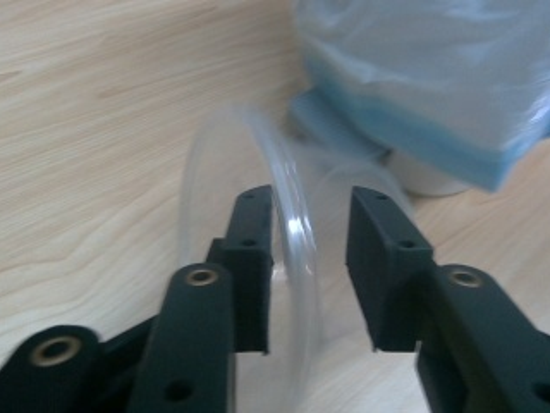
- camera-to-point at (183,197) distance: 9 in
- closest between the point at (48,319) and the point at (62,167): the point at (48,319)
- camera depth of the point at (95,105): 10 in
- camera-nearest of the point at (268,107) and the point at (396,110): the point at (396,110)
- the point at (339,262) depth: 9 in
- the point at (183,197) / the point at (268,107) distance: 4 in
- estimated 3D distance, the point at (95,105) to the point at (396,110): 8 in
